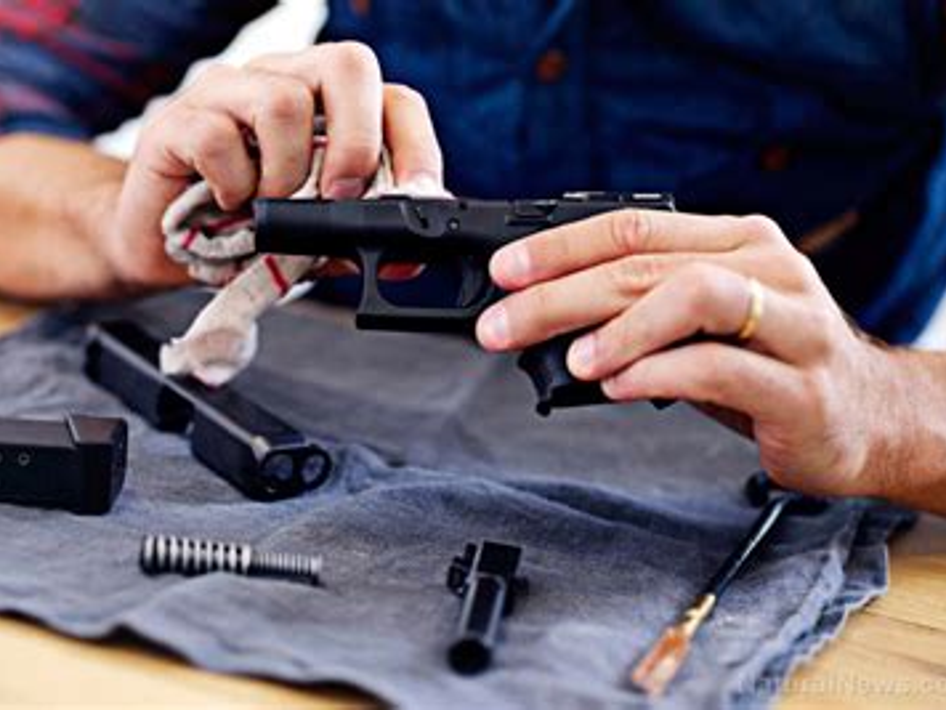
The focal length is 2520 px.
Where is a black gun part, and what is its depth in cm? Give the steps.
Position in the image: (442, 245)
Opposite edges: (256, 214), (670, 208)
Apparent size = sqrt((670 - 256)**2 + (214 - 208)**2) = 414 px
True size ~ 15.5 cm
Depth = focal length * true size / apparent size = 2520 * 15.5 / 414 = 94.3 cm
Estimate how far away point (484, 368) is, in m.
1.191
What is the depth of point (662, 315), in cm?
92.0
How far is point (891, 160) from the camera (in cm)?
127.7
